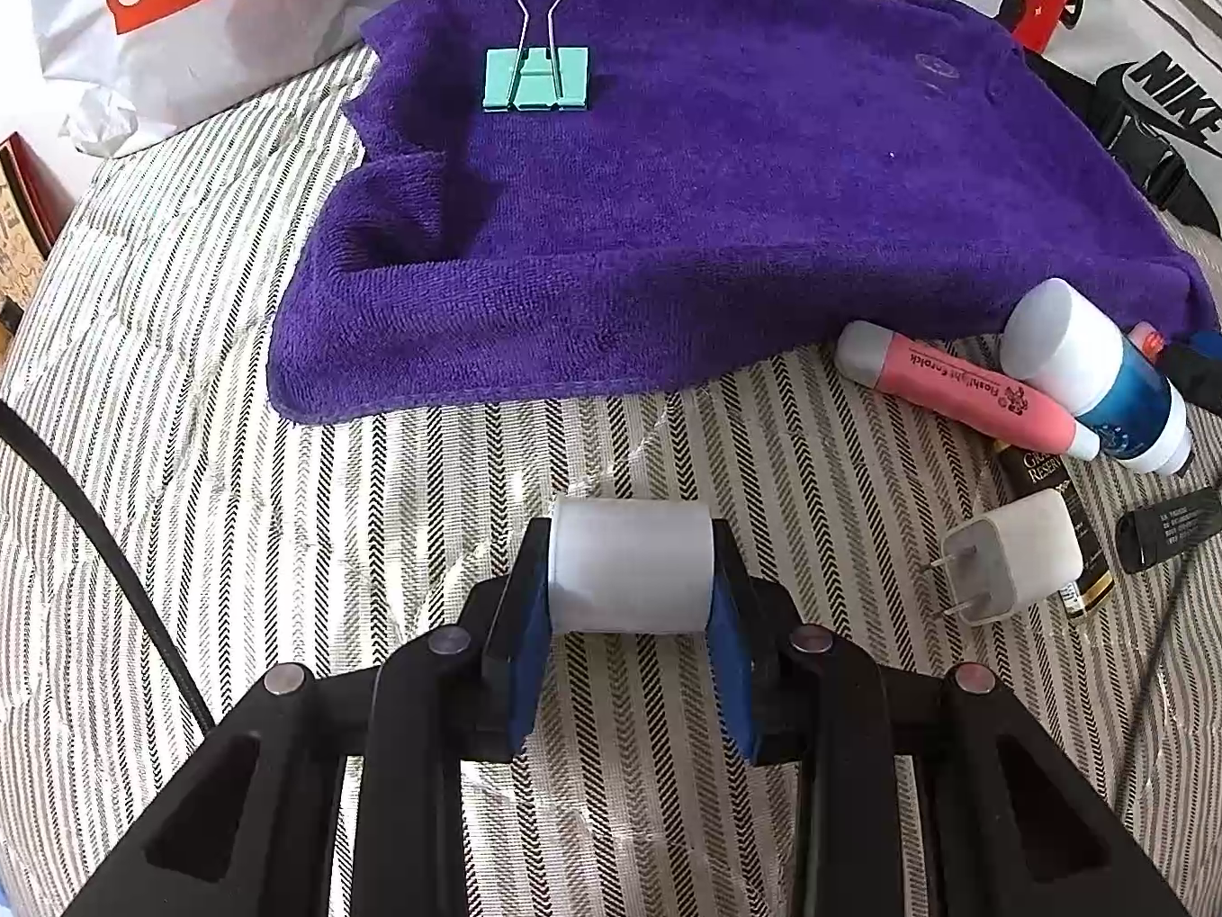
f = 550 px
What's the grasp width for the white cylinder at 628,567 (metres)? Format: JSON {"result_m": 0.031}
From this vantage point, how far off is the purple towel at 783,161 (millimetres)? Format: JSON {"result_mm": 190}
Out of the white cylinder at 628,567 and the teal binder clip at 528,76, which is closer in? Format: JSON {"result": "white cylinder"}
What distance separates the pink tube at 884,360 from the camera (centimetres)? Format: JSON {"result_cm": 13.9}
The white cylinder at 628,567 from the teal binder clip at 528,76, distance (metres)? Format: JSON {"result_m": 0.188}
